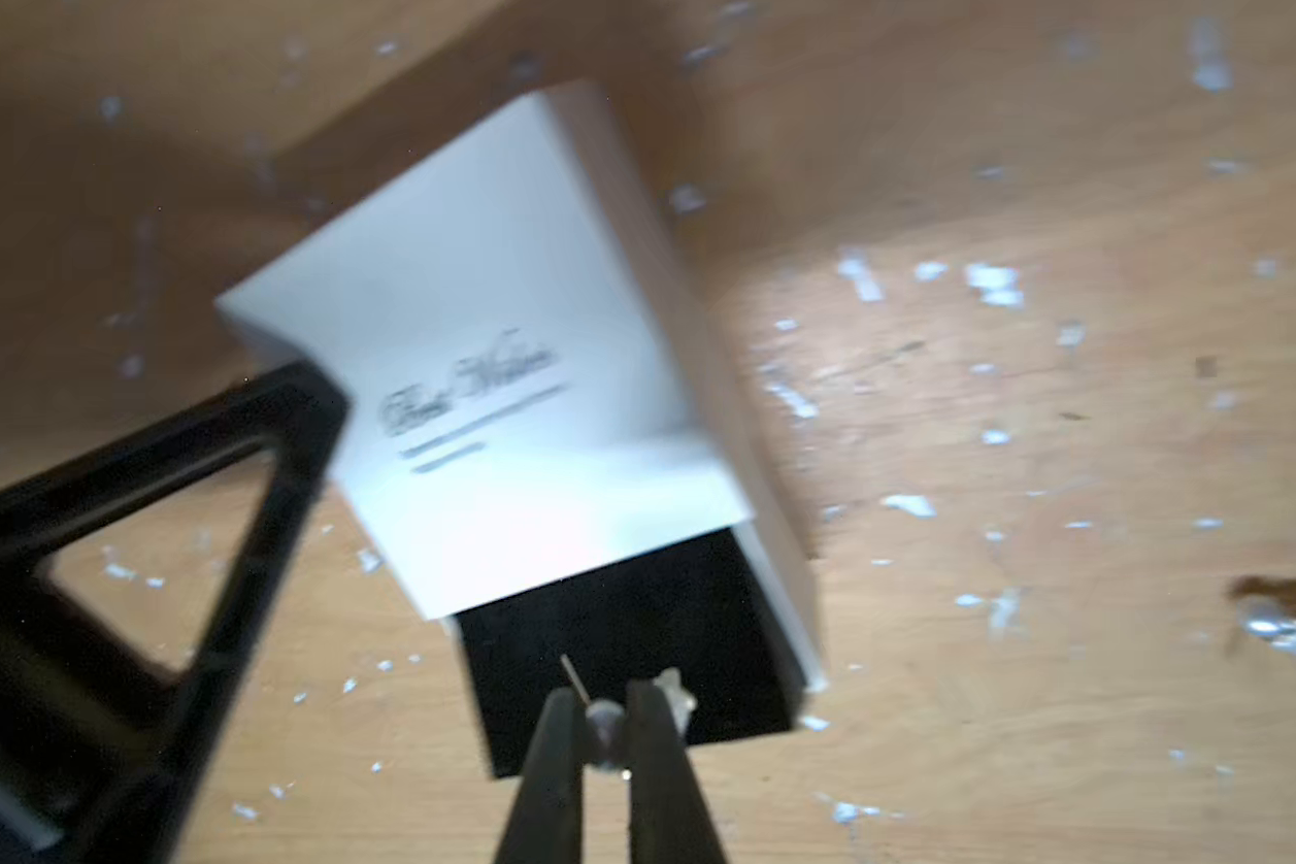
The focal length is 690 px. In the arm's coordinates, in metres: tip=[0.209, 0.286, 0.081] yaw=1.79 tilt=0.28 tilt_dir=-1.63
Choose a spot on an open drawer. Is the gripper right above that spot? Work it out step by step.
Open drawer: at (613, 607)
Spot straight below the gripper: (663, 543)
Offset right in the picture ≈ -0.009 m
Offset up in the picture ≈ -0.017 m
Picture right, in the arm's axes = (cos(yaw), sin(yaw)) = (cos(1.79), sin(1.79)) = (-0.217, 0.976)
Picture up, in the arm's axes = (-sin(yaw), cos(yaw)) = (-0.976, -0.217)
Move = offset right × picture right + offset up × picture up = -0.009 × (-0.217, 0.976) + (-0.017) × (-0.976, -0.217) = (0.019, -0.005) m
Goal = tip + move = (0.209, 0.286) + (0.019, -0.005) = (0.228, 0.281) m
Length of the move = √(0.019² + (-0.005)²) = 0.01965 m
Lined up (within 0.02 m)? 0.01965 < 0.02, so yes
